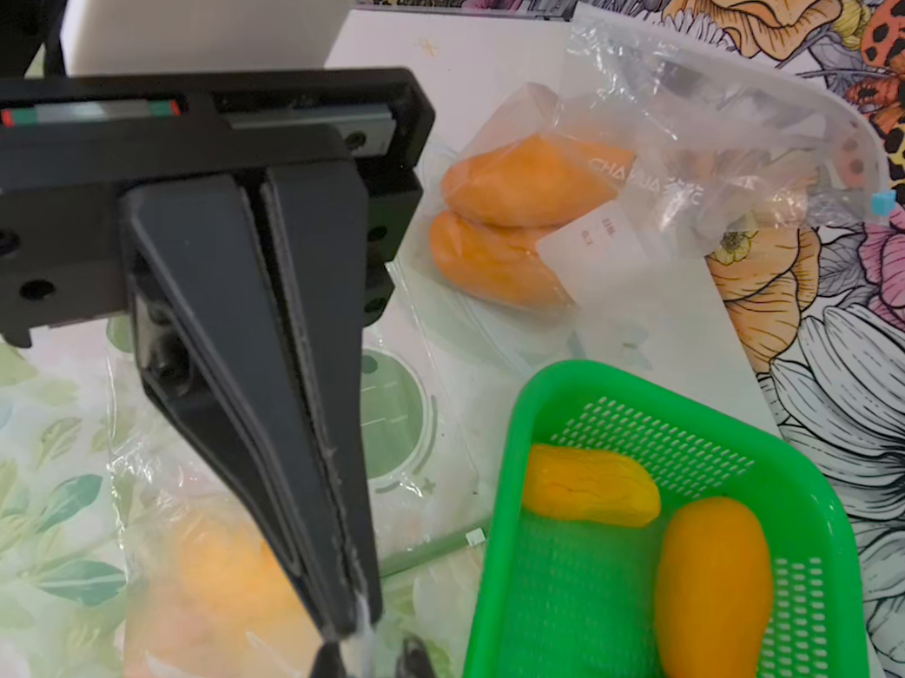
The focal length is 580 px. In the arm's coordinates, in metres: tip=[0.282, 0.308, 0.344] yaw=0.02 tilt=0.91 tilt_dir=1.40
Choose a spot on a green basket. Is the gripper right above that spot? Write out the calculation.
Green basket: pixel (560, 654)
Spot straight below the gripper: (254, 631)
Error right in the picture ≈ 0.220 m
Error up in the picture ≈ -0.014 m
Picture right, in the arm's axes = (cos(yaw), sin(yaw)) = (cos(0.02), sin(0.02)) = (1.000, 0.020)
Picture up, in the arm's axes = (-sin(yaw), cos(yaw)) = (-0.020, 1.000)
Move = error right · picture right + error up · picture up = 0.220 · (1.000, 0.020) + (-0.014) · (-0.020, 1.000) = (0.220, -0.010) m
Goal = tip + move = (0.282, 0.308) + (0.220, -0.010) = (0.502, 0.298) m
Length of the move = √(0.220² + (-0.010)²) = 0.220 m
Lined up (within 0.02 m)? 0.220 ≥ 0.02, so no
